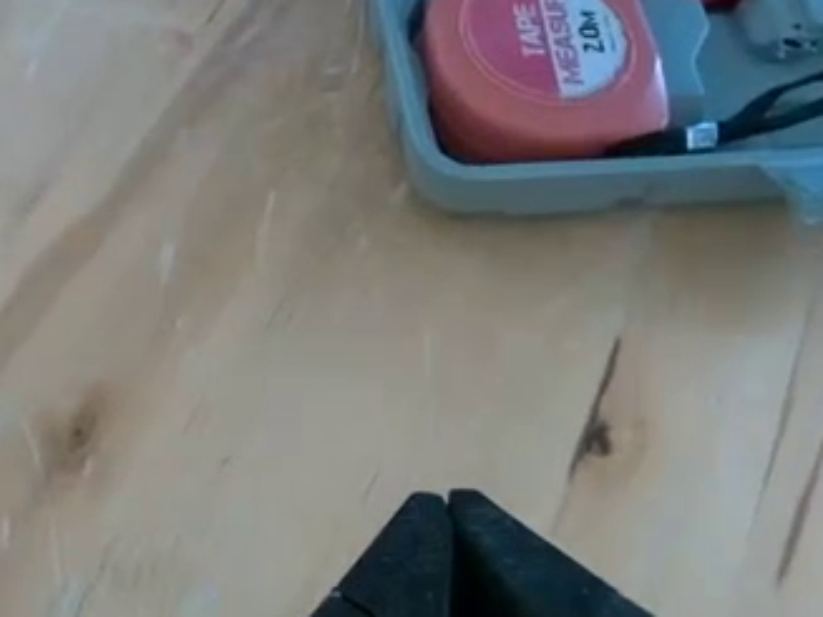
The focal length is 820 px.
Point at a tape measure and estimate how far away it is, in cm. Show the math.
Pixel: (547, 86)
Edge pixels: (427, 63), (656, 49)
Span in the image = sqrt((656 - 427)**2 + (63 - 49)**2) = 229 px
Real span ~ 5.8 cm
Depth = focal length * real span / span in the image = 820 * 5.8 / 229 = 20.8 cm
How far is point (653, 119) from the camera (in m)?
0.195
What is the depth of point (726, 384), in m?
0.200
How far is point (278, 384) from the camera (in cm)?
18.7
